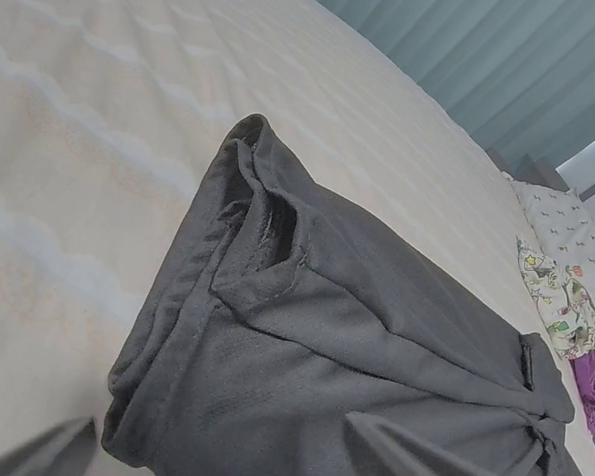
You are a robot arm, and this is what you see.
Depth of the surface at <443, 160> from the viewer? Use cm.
~63.5 cm

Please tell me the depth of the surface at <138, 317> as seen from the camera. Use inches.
~4.3 in

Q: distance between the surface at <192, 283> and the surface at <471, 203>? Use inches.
~24.1 in

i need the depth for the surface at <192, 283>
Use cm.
~12.6 cm

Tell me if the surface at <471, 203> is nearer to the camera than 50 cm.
no

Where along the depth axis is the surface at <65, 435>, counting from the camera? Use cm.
~5.9 cm

